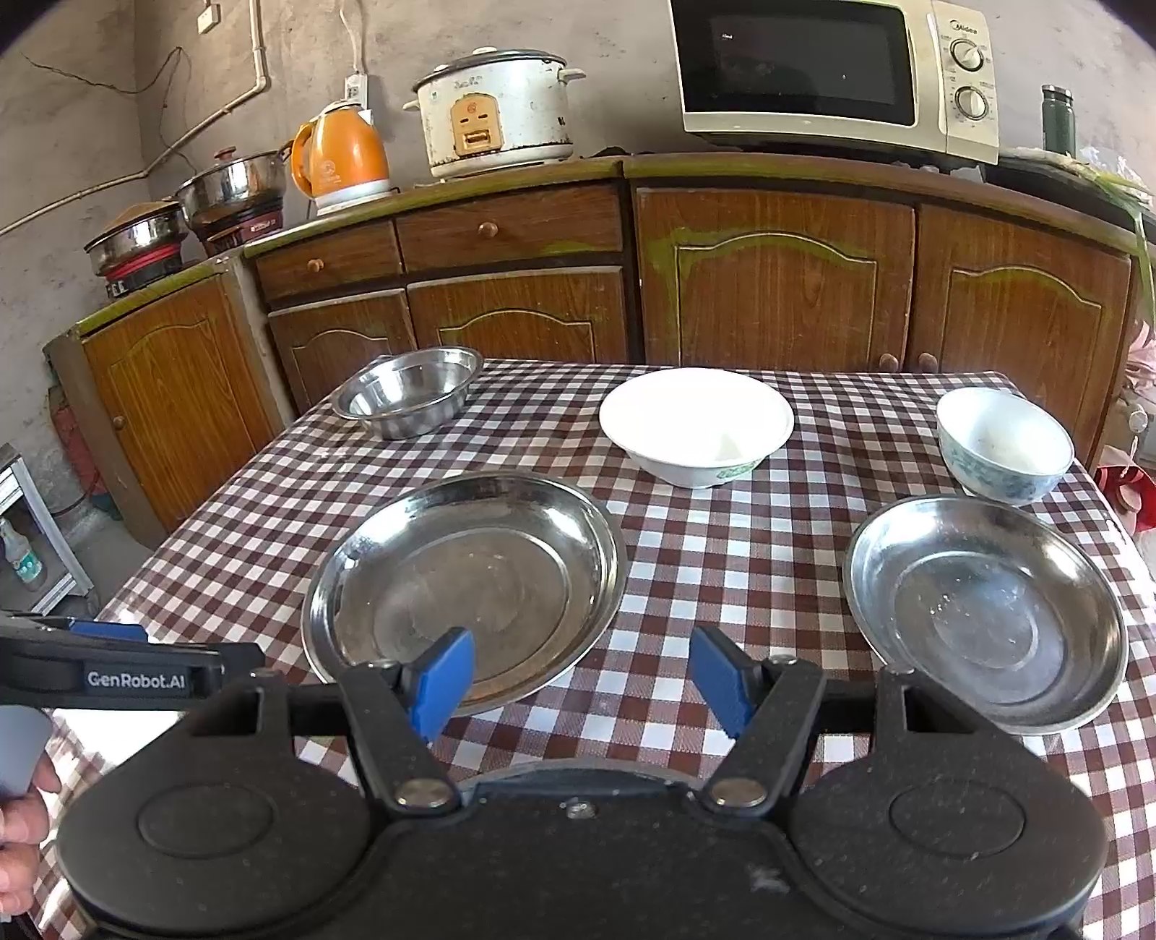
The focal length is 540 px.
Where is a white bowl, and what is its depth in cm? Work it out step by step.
Position in the image: (696, 429)
Edge pixels: (602, 428), (792, 428)
Size in pixels = 792 - 602 = 190 px
Physical size: about 14.9 cm
Depth = focal length * physical size / size in pixels = 540 * 14.9 / 190 = 42.3 cm
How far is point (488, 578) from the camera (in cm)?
36.5
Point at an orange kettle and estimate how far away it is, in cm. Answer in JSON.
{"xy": [347, 161], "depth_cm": 82.9}
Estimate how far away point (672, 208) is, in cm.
62.7
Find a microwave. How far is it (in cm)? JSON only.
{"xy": [740, 90], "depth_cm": 55.1}
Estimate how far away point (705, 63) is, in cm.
54.0
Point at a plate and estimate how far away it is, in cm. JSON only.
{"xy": [961, 588], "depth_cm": 29.6}
